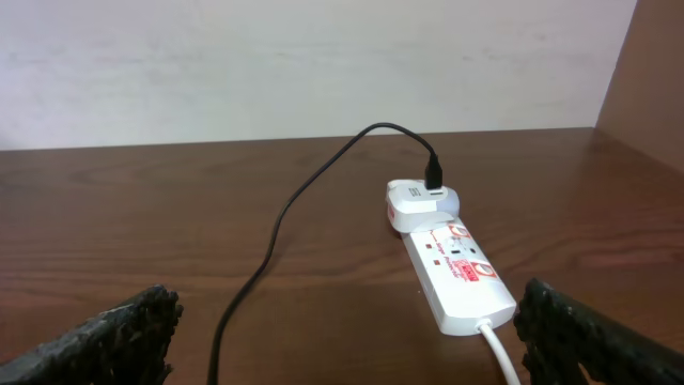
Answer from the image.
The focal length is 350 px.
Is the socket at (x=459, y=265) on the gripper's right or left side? Hmm, right.
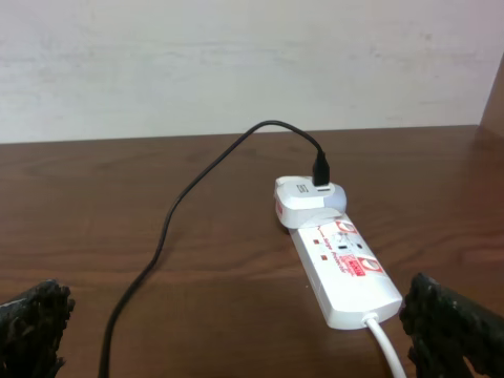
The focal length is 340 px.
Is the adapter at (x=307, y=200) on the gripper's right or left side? Hmm, right.
